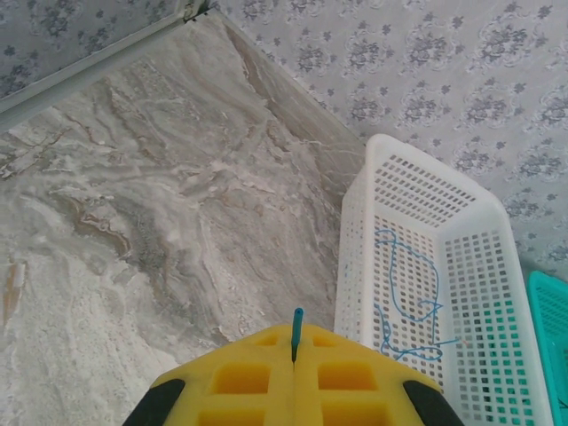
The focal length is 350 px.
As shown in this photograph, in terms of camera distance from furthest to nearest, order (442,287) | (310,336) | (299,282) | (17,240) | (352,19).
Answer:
(442,287) > (352,19) > (299,282) > (17,240) > (310,336)

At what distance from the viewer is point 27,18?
0.333 m

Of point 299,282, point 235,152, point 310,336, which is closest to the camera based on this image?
point 310,336

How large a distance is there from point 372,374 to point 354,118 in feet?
1.810

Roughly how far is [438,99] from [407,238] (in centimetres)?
20.6

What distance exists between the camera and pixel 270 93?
0.516m

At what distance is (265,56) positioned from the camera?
549 millimetres

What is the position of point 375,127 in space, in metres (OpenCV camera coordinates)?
(0.143, -0.141, 0.570)

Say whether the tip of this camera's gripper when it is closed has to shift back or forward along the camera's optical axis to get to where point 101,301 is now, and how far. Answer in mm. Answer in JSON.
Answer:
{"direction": "forward", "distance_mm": 215}

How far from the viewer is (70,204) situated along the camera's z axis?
32.6 centimetres

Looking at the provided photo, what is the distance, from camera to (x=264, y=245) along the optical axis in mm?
412

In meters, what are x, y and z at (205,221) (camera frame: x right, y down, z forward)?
(-0.092, 0.009, 0.387)

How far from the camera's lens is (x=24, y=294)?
28.3 cm

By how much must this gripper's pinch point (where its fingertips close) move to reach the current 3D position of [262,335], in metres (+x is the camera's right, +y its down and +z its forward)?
(-0.008, -0.006, -0.009)

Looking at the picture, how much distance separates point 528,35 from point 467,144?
0.518 ft

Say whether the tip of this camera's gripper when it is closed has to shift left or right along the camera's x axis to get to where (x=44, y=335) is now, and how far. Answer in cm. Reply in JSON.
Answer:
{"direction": "left", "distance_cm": 19.9}

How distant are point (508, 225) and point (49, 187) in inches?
22.36

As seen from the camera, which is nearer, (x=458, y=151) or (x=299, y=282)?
(x=299, y=282)

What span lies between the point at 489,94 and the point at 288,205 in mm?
305

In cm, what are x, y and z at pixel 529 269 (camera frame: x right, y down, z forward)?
(43.5, 10.1, 62.2)

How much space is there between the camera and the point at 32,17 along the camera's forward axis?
33.6cm

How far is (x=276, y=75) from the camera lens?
53.9 cm

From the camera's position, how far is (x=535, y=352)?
41.0cm

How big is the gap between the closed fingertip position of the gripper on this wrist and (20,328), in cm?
28.6

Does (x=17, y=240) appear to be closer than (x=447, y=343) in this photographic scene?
Yes

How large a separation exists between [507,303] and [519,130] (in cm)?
23.4

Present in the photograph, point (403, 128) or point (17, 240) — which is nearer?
point (17, 240)
